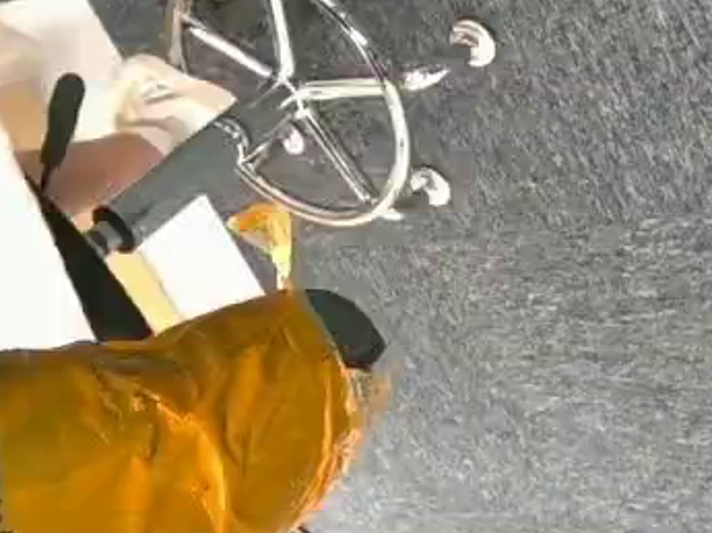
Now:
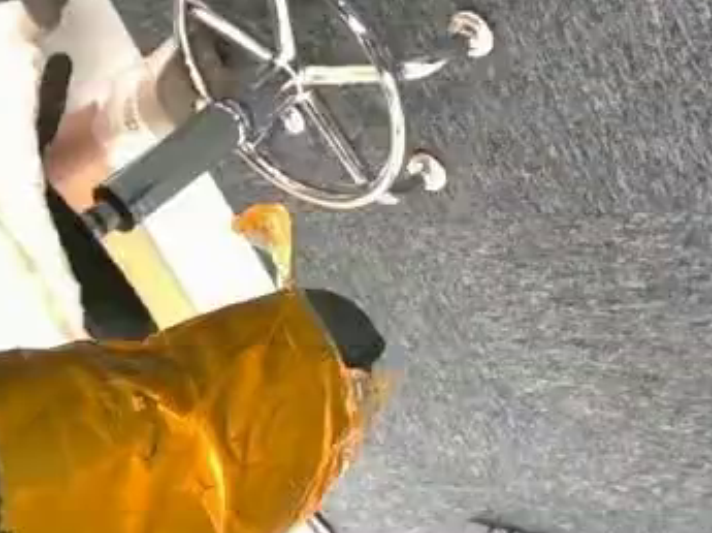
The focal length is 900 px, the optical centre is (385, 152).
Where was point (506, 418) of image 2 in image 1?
[517, 438]
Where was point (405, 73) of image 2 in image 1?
[407, 84]
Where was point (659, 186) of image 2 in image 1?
[668, 191]
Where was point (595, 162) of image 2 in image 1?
[602, 168]
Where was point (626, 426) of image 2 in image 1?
[641, 441]
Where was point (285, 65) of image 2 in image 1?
[285, 81]
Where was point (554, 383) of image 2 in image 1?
[565, 399]
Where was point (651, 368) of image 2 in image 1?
[665, 379]
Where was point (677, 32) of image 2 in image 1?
[683, 31]
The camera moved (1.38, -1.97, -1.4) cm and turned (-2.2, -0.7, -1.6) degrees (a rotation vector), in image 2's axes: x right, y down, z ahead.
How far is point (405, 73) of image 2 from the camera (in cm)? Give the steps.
Same point in image 1: (407, 84)
Lens distortion: small
Without the rotation = (407, 84) rotated by (2.2, 0.7, 1.6) degrees = (420, 50)
Shift in y = 50 - 73 = -23 px
Pixels from centre = 50 - 152 = -102 px
Depth = (focal length * move down - pixels from centre * move ahead) / shift = (900 * (-1.97) - (-102) * (-1.4)) / (-23) = (-1773 - 142.8) / (-23) = -1915.8 / (-23) = 83.3 cm
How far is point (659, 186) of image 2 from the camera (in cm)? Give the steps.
Same point in image 1: (668, 191)
Lens distortion: small
Without the rotation = (668, 191) rotated by (2.2, 0.7, 1.6) degrees = (679, 165)
Shift in y = 165 - 186 = -21 px
Pixels from centre = 165 - 152 = 13 px
Depth = (focal length * move down - pixels from centre * move ahead) / shift = (900 * (-1.97) - 13 * (-1.4)) / (-21) = (-1773 - (-18.2)) / (-21) = -1754.8 / (-21) = 83.6 cm
